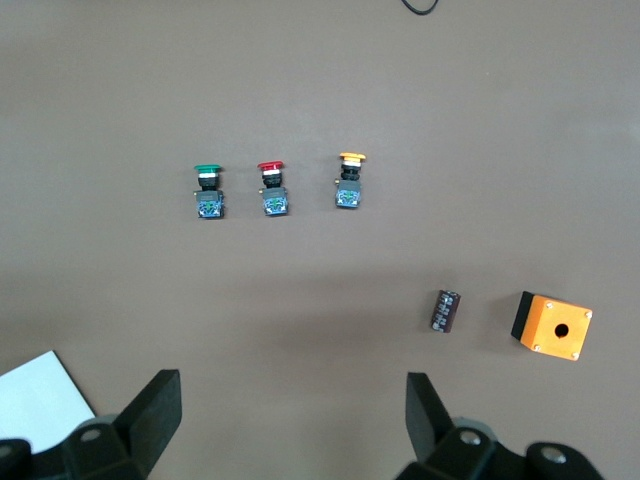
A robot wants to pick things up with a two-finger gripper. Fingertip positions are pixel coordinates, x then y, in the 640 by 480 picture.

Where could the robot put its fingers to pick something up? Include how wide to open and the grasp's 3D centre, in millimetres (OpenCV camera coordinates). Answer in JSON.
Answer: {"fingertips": [[193, 192], [229, 191]], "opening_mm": 56, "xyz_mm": [-169, -76, 590]}

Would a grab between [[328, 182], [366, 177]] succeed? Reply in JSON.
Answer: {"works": true}

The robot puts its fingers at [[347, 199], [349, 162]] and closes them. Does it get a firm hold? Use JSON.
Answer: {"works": false, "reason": "too_narrow"}

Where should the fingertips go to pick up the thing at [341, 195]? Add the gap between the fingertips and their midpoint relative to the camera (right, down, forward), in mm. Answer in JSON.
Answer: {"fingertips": [[329, 178], [366, 183]], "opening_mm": 57, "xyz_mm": [39, -92, 589]}

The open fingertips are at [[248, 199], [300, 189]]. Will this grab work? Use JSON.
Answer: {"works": true}

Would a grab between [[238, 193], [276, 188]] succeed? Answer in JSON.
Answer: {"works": false, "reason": "finger_hits_object"}

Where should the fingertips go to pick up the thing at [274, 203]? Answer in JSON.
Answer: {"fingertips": [[254, 191], [292, 186]]}

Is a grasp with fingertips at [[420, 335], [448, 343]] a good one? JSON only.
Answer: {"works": false, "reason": "misses"}

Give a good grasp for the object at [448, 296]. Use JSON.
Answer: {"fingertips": [[424, 302], [462, 316]]}

